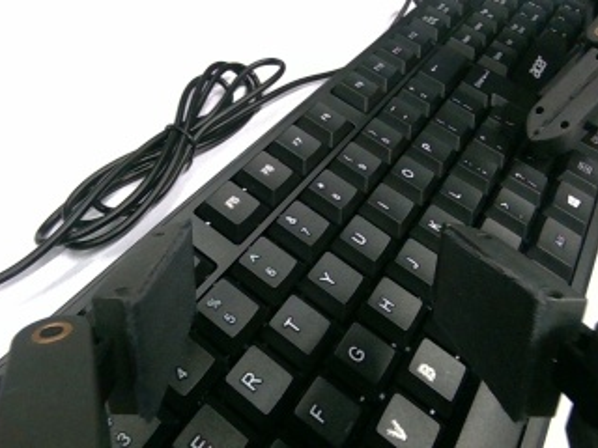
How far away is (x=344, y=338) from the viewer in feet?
0.38

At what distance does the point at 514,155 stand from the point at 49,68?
217mm

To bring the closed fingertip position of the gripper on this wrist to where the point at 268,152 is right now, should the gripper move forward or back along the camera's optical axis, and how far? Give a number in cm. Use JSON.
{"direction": "forward", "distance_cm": 3.8}

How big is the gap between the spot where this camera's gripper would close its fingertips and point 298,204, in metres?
0.03

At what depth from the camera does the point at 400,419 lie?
4.24 inches

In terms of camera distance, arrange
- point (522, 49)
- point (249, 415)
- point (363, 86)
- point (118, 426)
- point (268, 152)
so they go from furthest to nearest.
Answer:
1. point (522, 49)
2. point (363, 86)
3. point (268, 152)
4. point (249, 415)
5. point (118, 426)

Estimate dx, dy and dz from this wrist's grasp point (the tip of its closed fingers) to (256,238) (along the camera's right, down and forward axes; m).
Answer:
(-0.018, -0.003, 0.018)

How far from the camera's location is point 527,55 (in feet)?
0.75

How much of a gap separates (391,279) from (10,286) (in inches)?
4.88

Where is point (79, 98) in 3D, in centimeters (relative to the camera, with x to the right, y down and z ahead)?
(-10.0, -5.7, 17.9)

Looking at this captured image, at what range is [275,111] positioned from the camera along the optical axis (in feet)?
0.63

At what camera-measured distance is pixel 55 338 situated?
0.06 metres

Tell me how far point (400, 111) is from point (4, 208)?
161 millimetres

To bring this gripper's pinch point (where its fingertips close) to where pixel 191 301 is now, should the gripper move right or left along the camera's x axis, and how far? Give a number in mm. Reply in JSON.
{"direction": "left", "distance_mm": 33}

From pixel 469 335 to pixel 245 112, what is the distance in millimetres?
132

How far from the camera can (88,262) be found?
137 mm

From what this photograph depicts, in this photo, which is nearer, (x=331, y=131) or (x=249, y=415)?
(x=249, y=415)

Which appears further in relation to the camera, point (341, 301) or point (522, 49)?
point (522, 49)

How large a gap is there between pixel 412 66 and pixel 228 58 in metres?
0.09

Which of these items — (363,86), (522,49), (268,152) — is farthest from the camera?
(522,49)

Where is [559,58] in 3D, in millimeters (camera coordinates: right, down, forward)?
(146, -93, 232)

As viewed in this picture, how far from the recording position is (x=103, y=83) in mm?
186

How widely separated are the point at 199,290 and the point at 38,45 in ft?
0.54

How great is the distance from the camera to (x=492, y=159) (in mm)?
170

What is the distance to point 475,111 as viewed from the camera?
18.5 centimetres

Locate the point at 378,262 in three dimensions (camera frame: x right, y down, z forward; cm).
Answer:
(2.6, 1.2, 13.4)

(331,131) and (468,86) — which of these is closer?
(331,131)
